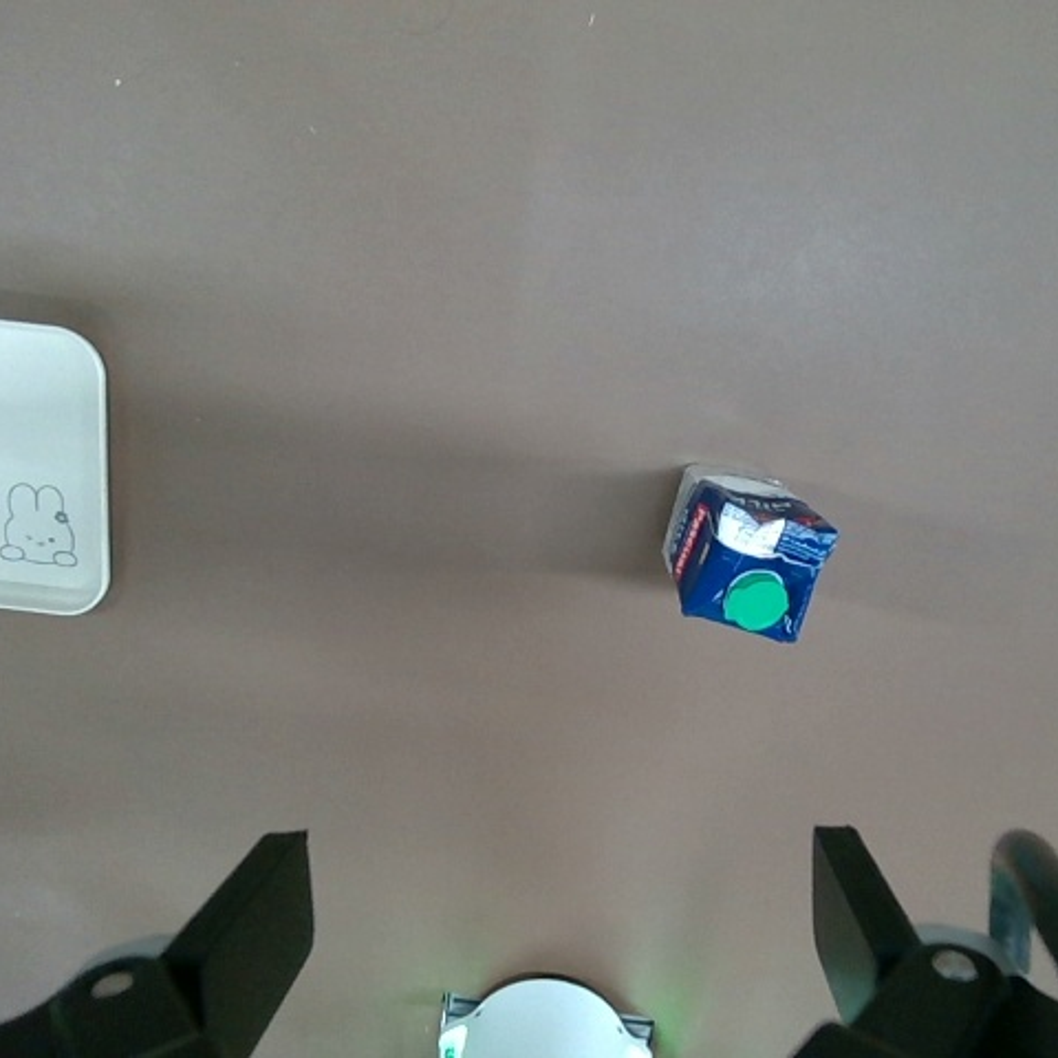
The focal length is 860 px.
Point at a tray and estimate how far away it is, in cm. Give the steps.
Pixel: (5, 463)
Endpoints: (9, 322), (9, 609)
Span in the image = 609 - 322 = 287 px
Real span: about 21.9 cm
Distance from the camera = focal length * real span / span in the image = 860 * 21.9 / 287 = 65.6 cm
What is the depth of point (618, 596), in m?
0.659
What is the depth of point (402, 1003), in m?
0.752
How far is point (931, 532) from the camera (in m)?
0.644
